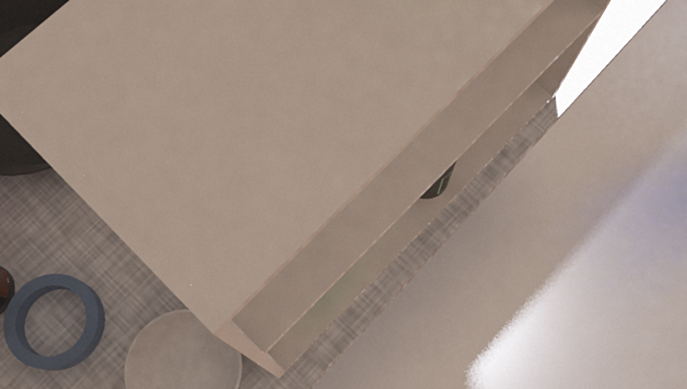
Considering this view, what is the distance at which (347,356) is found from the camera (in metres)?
1.670

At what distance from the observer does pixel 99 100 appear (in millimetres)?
496

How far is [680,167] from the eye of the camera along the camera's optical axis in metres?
1.781

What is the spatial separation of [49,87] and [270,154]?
151 mm

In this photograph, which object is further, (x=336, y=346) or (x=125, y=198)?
(x=336, y=346)

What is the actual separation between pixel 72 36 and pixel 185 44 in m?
0.075

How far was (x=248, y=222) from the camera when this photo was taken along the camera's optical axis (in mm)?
471

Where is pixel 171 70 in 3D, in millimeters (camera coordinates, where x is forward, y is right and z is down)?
(502, -111, -80)

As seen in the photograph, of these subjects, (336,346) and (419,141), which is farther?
(336,346)

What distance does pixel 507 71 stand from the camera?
2.333ft

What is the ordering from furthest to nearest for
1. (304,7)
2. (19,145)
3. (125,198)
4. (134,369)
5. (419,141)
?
(19,145)
(134,369)
(419,141)
(304,7)
(125,198)

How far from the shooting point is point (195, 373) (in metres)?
0.835

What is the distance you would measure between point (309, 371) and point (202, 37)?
1.457 ft

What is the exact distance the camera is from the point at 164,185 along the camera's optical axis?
479 millimetres

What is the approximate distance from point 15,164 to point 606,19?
28.72 inches

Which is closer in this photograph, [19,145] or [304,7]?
[304,7]

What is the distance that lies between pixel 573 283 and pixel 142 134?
1391 millimetres

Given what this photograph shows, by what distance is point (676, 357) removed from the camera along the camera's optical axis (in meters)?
1.657

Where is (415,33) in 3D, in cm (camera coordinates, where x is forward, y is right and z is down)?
(50.6, 4.7, -10.5)

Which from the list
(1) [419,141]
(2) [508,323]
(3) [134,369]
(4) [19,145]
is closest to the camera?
(1) [419,141]

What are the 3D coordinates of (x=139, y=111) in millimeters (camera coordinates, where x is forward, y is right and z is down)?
(494, -129, -53)

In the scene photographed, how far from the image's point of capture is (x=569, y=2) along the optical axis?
0.731 m

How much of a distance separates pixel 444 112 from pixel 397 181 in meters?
0.079
